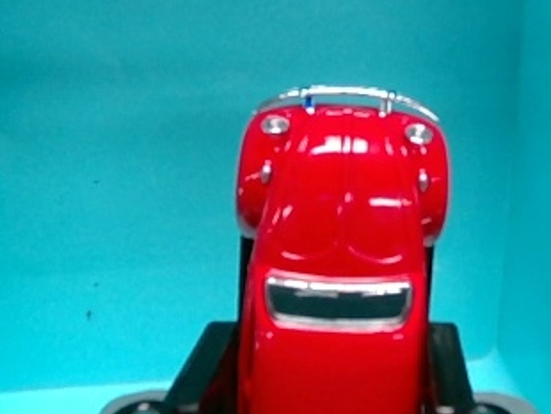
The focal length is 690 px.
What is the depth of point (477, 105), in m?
0.246
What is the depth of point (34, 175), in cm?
23.7
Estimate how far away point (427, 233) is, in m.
0.146
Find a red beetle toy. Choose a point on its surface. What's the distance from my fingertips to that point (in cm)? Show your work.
Where the fingertips would meet: pixel (334, 361), depth ≈ 16.4 cm
Red beetle toy: pixel (345, 169), depth ≈ 13.7 cm
Forward = object depth - fingertip depth = 13.7 - 16.4 = -2.7 cm
Right of the fingertips ≈ 0.4 cm
Down from the fingertips ≈ -4.8 cm
Distance = √(forward² + right² + down²) = √((-2.7)² + 0.4² + (-4.8)²) = 5.5 cm
